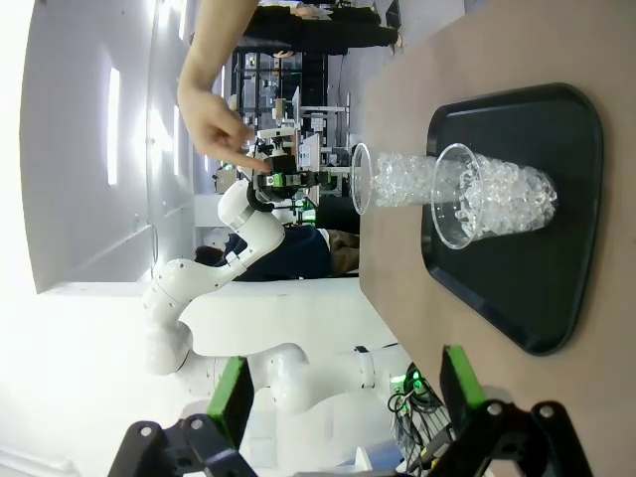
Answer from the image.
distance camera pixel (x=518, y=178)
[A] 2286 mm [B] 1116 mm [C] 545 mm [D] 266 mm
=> D
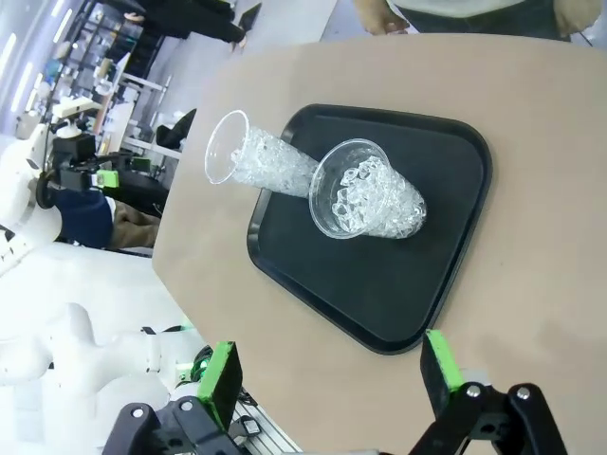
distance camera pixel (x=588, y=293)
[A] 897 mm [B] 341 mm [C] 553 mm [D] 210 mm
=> D
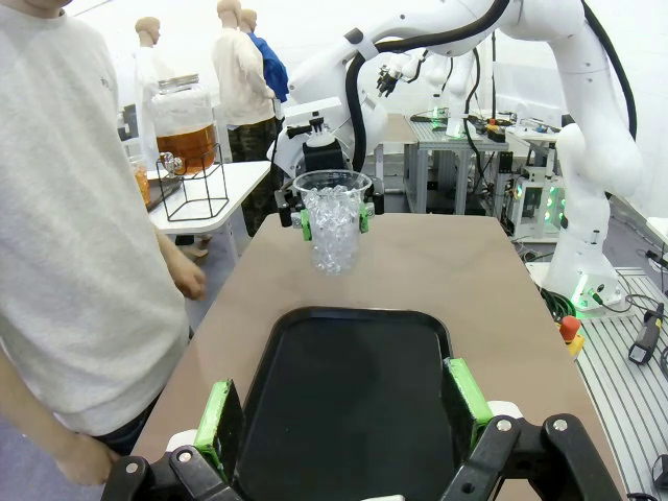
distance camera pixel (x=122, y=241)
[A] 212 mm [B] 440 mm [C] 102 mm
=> B
